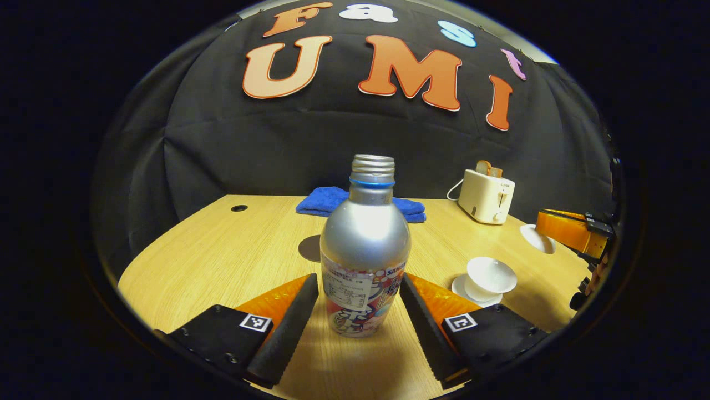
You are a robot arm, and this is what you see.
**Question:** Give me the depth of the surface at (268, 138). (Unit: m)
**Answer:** 0.394 m

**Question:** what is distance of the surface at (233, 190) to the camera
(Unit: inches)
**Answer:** 18.0 in

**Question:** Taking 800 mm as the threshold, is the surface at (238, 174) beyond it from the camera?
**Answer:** no

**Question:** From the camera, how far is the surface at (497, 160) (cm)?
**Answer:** 49.2 cm

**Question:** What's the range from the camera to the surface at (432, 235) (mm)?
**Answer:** 317 mm

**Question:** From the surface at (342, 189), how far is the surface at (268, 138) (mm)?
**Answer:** 258 mm

